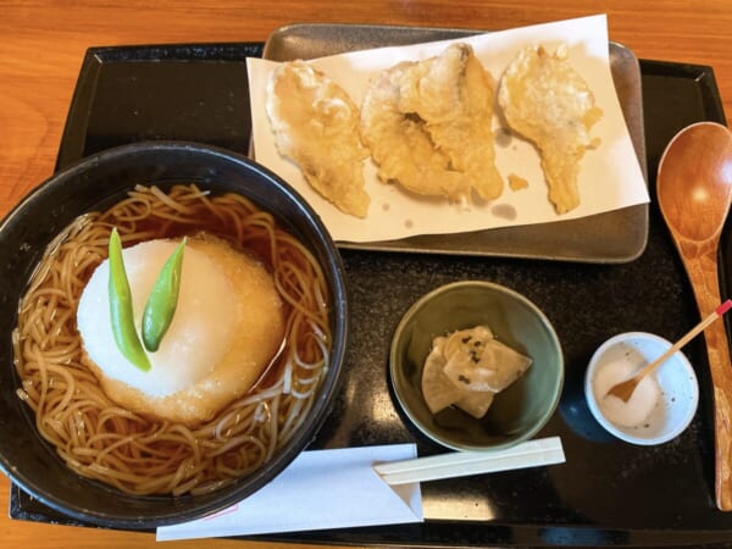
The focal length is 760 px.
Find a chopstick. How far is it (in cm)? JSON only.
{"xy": [471, 461], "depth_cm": 37.5}
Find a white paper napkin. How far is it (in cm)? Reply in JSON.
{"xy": [511, 157], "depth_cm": 45.1}
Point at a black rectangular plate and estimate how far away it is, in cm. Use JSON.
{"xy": [500, 239], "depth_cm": 42.6}
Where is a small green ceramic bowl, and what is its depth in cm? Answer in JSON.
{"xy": [510, 331], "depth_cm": 40.3}
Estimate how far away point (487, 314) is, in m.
0.405
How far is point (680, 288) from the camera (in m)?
0.428
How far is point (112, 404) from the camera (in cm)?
36.2
